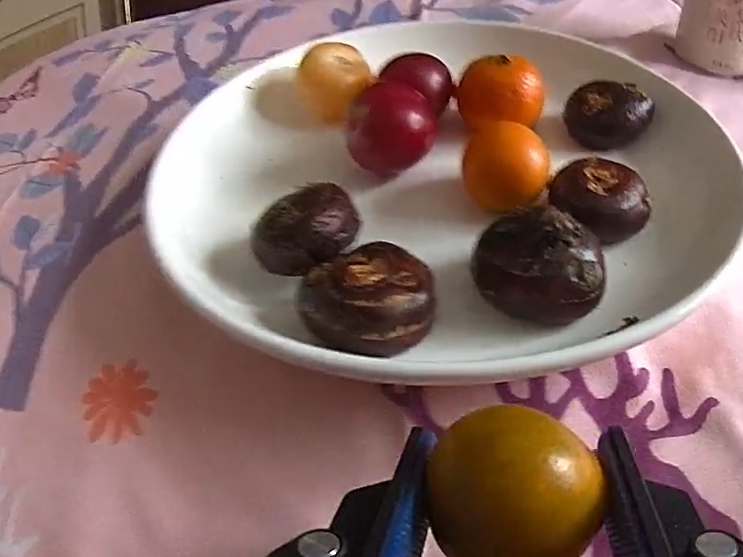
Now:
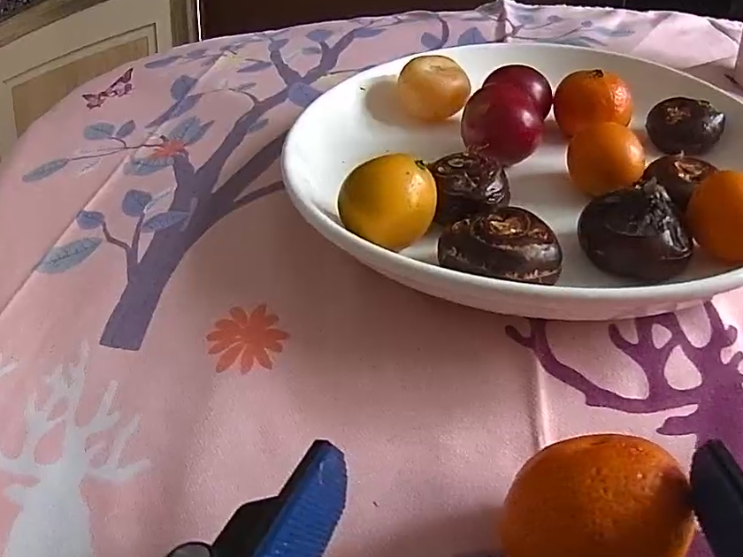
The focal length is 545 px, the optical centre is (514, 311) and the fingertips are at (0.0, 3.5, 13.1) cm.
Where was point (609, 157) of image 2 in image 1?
[508, 168]
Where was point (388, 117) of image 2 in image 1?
[280, 117]
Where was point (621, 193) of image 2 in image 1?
[518, 218]
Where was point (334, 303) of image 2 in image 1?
[201, 360]
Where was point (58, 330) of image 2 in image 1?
out of view
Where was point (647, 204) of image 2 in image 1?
[544, 237]
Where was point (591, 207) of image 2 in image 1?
[486, 232]
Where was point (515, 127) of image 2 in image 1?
[402, 132]
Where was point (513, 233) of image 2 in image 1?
[374, 282]
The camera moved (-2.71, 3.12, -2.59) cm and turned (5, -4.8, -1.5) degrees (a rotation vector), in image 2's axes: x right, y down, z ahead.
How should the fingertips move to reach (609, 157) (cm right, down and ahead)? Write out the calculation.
In image 1: (508, 168)
Lens distortion: small
Corrected for the turn = (508, 168) rotated by (-5, 4.8, 1.5) degrees = (557, 218)
Parallax in y = 218 - 157 = 61 px
Pixels from centre = 218 - 311 = -93 px
Depth = (focal length × move down - pixels from centre × move ahead) / parallax = (545 × 3.12 - (-93) × (-2.59)) / 61 = (1700.4 - 240.87) / 61 = 1459.53 / 61 = 23.9 cm
Right of the camera ≈ 4.4 cm
Down from the camera ≈ -7.0 cm
Offset = (right, down, depth) - fingertips = (4.4, -7.0, 23.9) - (0.0, 3.5, 13.1) = (4.4, -10.5, 10.8) cm
If I closed now, would that point be between the fingertips? no
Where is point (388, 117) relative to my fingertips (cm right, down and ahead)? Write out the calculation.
In image 1: (280, 117)
Lens distortion: too large to triangulate
Depth ≈ 29.8 cm
Right of the camera ≈ -7.3 cm
Down from the camera ≈ -11.3 cm
Offset = (right, down, depth) - fingertips = (-7.3, -11.3, 29.8) - (0.0, 3.5, 13.1) = (-7.3, -14.8, 16.7) cm
If I closed now, would that point be between the fingertips? no
